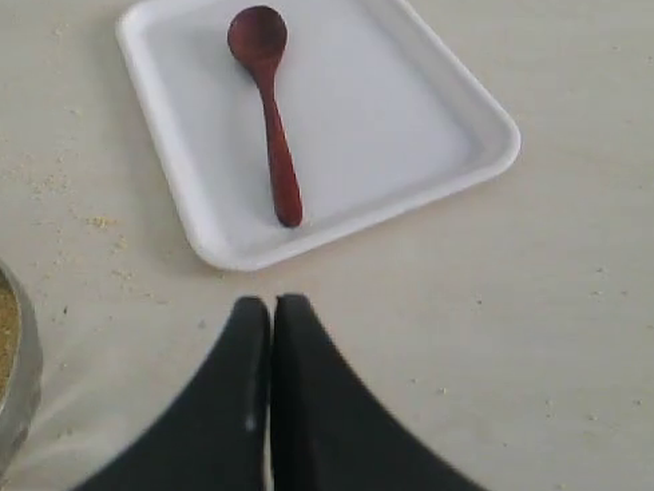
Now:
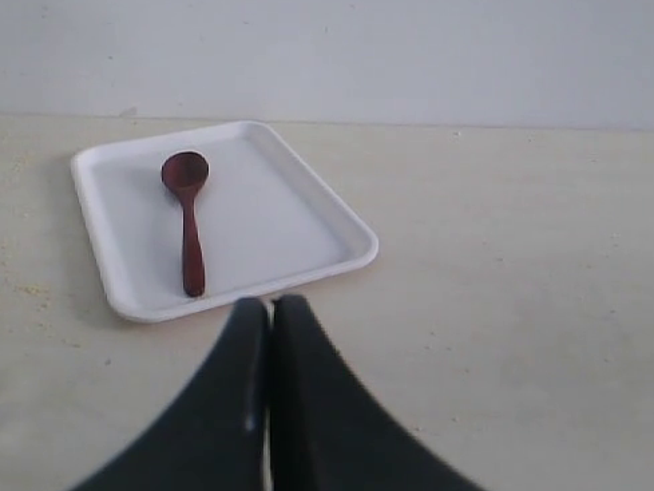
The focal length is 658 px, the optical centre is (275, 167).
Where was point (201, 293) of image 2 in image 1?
[298, 223]
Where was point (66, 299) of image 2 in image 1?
[141, 234]
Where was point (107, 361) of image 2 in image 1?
[201, 325]
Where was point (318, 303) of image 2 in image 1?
[443, 231]
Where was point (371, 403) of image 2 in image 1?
on the gripper
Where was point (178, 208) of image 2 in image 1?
[255, 92]
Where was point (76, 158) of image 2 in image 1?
[123, 22]
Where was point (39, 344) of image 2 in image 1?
[120, 302]
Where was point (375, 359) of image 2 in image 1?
[527, 313]
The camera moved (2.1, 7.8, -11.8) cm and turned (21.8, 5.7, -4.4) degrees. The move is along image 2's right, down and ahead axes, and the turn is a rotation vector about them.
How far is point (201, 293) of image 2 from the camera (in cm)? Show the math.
Match in image 1: (298, 223)
Lens distortion: small
With the camera's turn undone = (298, 223) rotated by (-21.8, -5.7, 4.4) degrees = (215, 497)
Shift in y = 497 - 293 = 204 px
Pixels from centre = 497 - 167 = 330 px
Depth = (focal length × move down - pixels from centre × move ahead) / shift = (658 × 7.8 - 330 × (-11.8)) / 204 = (5132.4 - (-3894)) / 204 = 9026.4 / 204 = 44.2 cm
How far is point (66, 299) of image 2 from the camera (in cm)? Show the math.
Match in image 1: (141, 234)
Lens distortion: small
With the camera's turn undone = (141, 234) rotated by (-21.8, -5.7, 4.4) degrees = (33, 502)
Shift in y = 502 - 299 = 203 px
Pixels from centre = 502 - 167 = 335 px
Depth = (focal length × move down - pixels from centre × move ahead) / shift = (658 × 7.8 - 335 × (-11.8)) / 203 = (5132.4 - (-3953)) / 203 = 9085.4 / 203 = 44.8 cm
